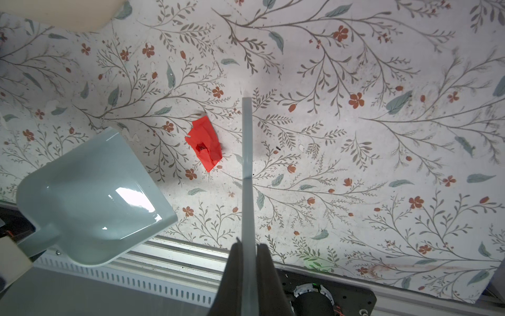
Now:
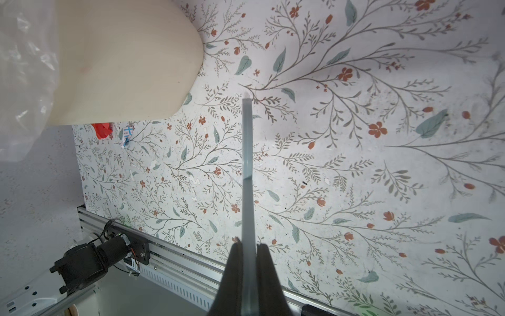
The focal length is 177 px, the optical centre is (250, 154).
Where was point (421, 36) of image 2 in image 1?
[412, 13]
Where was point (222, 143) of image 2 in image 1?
[179, 90]
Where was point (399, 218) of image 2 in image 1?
[355, 183]
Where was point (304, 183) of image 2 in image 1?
[278, 149]
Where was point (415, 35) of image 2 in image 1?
[408, 10]
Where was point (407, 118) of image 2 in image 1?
[383, 93]
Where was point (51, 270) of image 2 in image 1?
out of view
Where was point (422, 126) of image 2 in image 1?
[391, 103]
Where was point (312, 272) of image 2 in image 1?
[271, 236]
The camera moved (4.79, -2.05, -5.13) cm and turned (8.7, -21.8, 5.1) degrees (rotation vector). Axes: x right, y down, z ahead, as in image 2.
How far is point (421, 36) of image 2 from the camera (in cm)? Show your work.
In image 1: (412, 13)
Lens distortion: small, but non-square pixels can throw off triangulation
Estimated depth ≈ 19.0 cm
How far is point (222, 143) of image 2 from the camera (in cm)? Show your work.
In image 1: (179, 90)
Lens distortion: small
With the camera's turn undone = (179, 90) rotated by (-8.7, 21.8, -5.1) degrees = (248, 126)
Shift in x = 248 − 222 = 26 px
Pixels from centre = 248 − 250 = -2 px
Depth = (focal length × move right − pixels from centre × move ahead) / shift = (177 × 4.79 − (-2) × (-5.13)) / 26 = (847.83 − 10.26) / 26 = 837.57 / 26 = 32.2 cm
